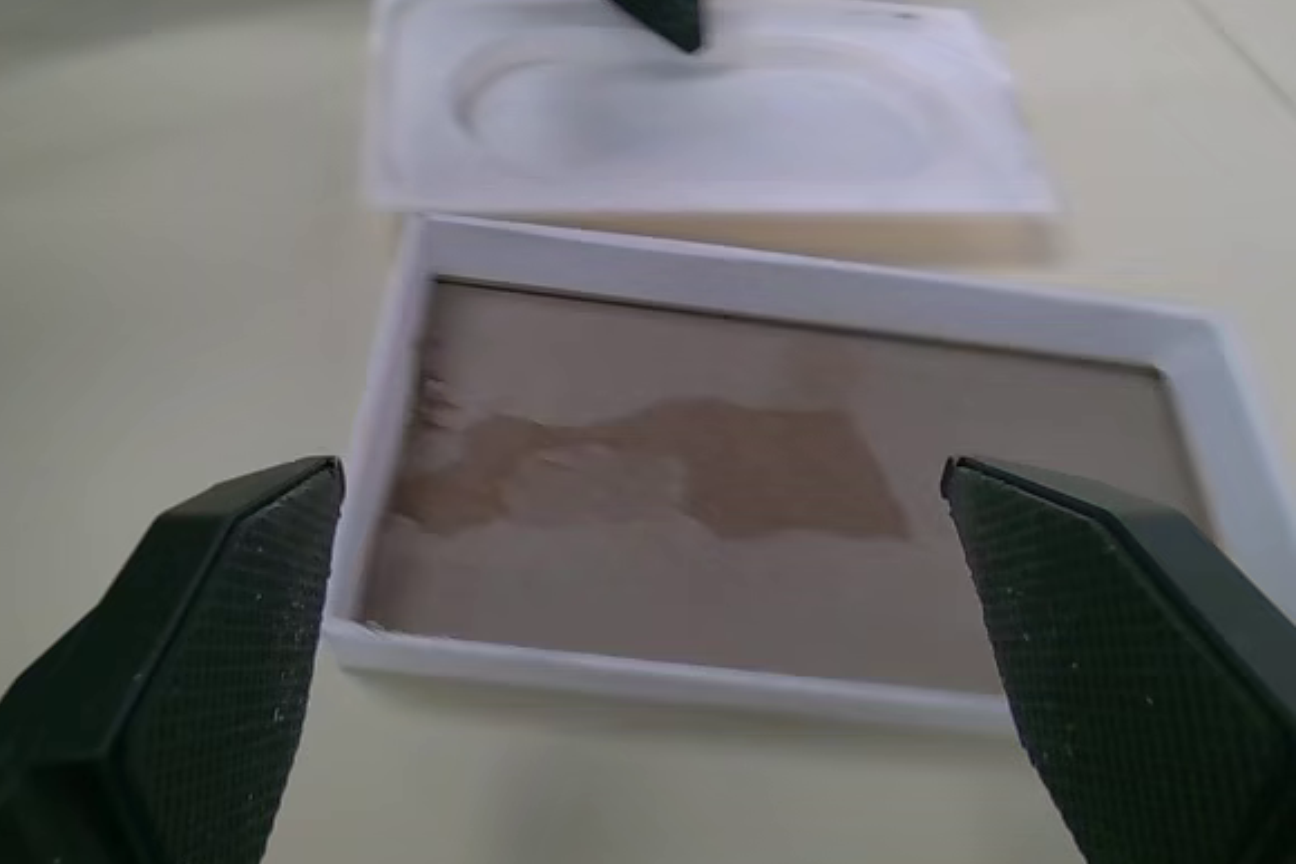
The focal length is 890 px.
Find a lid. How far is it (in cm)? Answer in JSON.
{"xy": [523, 101], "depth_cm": 24.2}
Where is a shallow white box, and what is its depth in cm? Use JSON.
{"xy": [608, 269], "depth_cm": 20.7}
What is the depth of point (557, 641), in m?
0.164
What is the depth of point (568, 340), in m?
0.201
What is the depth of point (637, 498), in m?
0.182
